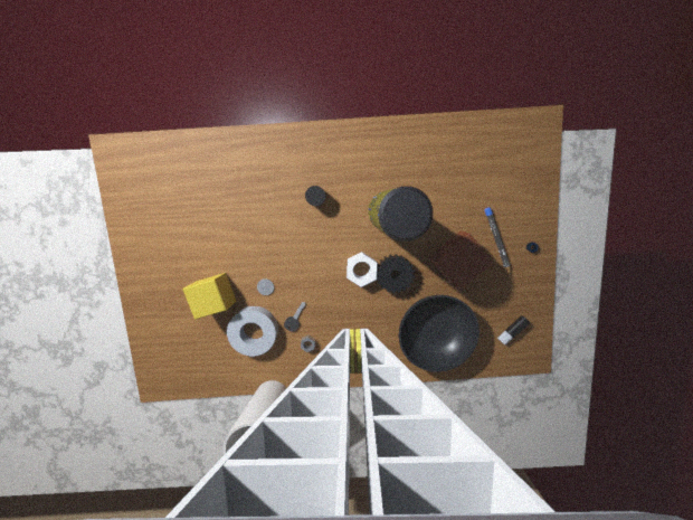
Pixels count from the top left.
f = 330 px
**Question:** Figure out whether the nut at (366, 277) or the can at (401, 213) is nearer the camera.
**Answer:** The can.

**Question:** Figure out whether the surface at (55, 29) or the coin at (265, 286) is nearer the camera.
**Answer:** The coin at (265, 286).

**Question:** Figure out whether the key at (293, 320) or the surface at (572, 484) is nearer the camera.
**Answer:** The key at (293, 320).

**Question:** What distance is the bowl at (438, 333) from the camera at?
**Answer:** ~46.8 centimeters.

